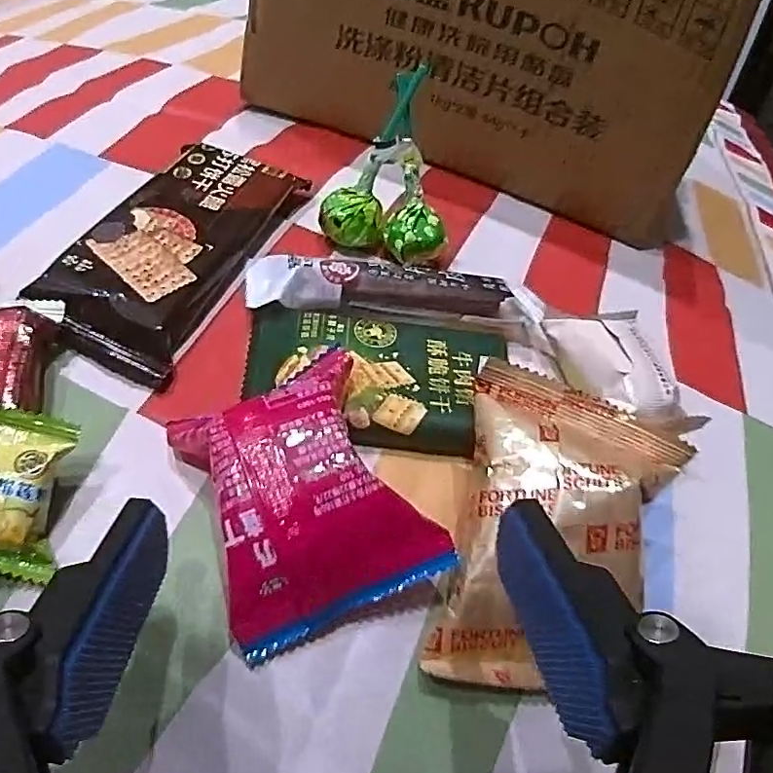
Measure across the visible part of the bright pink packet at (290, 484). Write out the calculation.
Physical size ≈ 6.1 cm
Endpoints: (249, 398), (355, 618)
Apparent size = √((355 - 249)² + (618 - 398)²) = 244 px
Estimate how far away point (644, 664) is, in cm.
6.7
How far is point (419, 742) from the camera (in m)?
0.12
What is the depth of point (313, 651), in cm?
13.4
